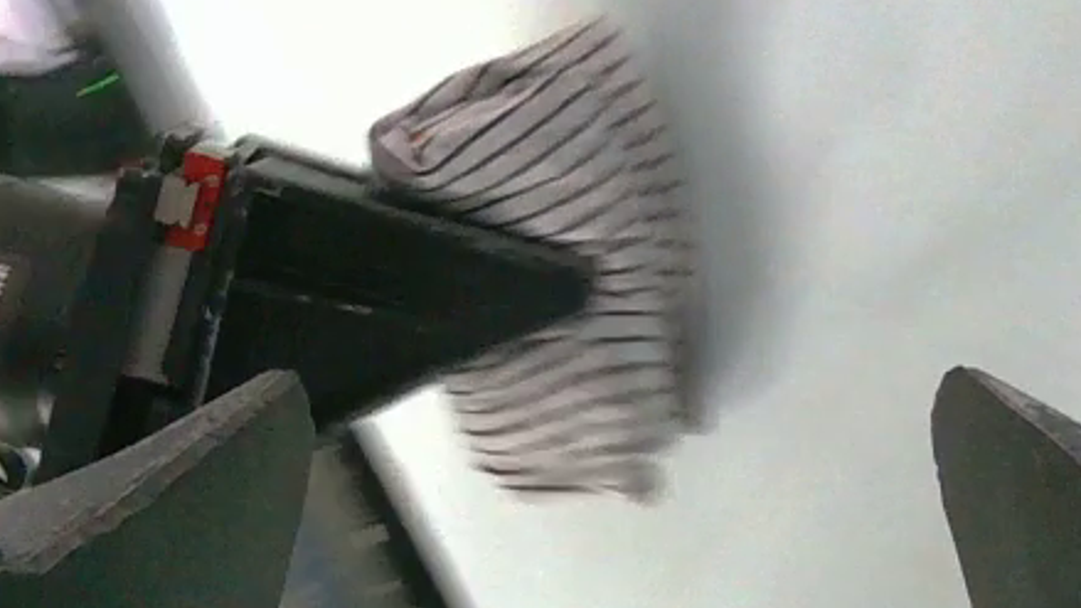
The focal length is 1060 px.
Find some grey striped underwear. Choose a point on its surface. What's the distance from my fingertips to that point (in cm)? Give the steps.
Where the fingertips would meet: at (623, 392), depth ~ 14.9 cm
Grey striped underwear: at (535, 148), depth ~ 23.6 cm
Ahead = object depth - fingertip depth = 23.6 - 14.9 = 8.7 cm
Right of the fingertips ~ -2.0 cm
Down from the fingertips ~ -4.4 cm
Distance = sqrt(ahead**2 + right**2 + down**2) = sqrt(8.7**2 + (-2.0)**2 + (-4.4)**2) = 10.0 cm
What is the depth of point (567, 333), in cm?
24.5
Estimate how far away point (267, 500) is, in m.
0.129
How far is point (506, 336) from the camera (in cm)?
23.8
